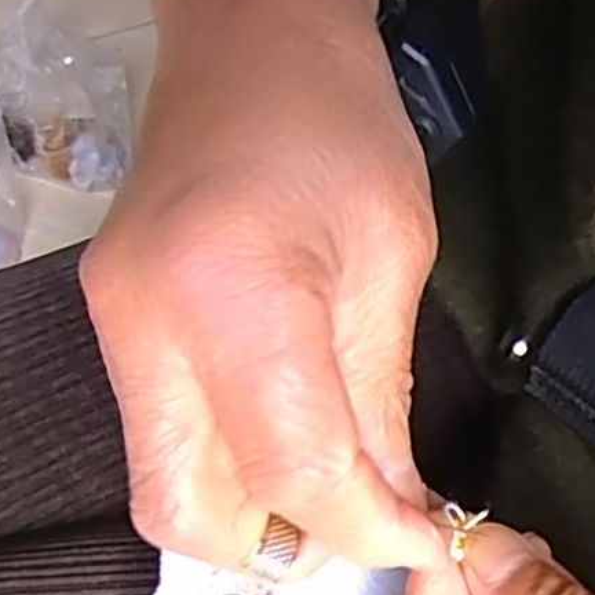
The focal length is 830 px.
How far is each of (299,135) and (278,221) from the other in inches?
0.72

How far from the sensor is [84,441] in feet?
0.836

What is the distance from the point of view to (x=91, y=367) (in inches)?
10.13

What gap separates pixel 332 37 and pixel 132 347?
70 millimetres

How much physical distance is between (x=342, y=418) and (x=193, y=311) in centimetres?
3.1

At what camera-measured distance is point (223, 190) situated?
13.7 centimetres

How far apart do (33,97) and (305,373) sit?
747 millimetres

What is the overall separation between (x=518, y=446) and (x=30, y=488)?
15.0 cm

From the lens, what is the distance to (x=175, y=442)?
0.475 ft

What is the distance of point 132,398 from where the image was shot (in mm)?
147

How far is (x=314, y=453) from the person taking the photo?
0.137m

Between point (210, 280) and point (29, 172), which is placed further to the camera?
point (29, 172)

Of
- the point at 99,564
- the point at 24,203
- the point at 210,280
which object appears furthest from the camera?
the point at 24,203

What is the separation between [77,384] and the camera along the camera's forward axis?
10.06 inches

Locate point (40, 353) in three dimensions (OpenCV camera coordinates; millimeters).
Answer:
(-81, 17, 256)

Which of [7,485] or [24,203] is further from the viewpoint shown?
[24,203]

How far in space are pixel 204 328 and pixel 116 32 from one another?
898mm

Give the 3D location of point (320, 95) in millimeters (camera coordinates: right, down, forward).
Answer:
(4, -36, 155)

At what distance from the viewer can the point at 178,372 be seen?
0.477 feet

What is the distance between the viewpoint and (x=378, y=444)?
0.161 metres

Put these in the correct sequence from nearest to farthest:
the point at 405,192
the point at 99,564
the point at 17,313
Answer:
1. the point at 405,192
2. the point at 99,564
3. the point at 17,313

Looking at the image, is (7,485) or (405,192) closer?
(405,192)

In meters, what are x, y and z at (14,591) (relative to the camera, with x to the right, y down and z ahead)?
(-0.078, 0.081, 0.218)
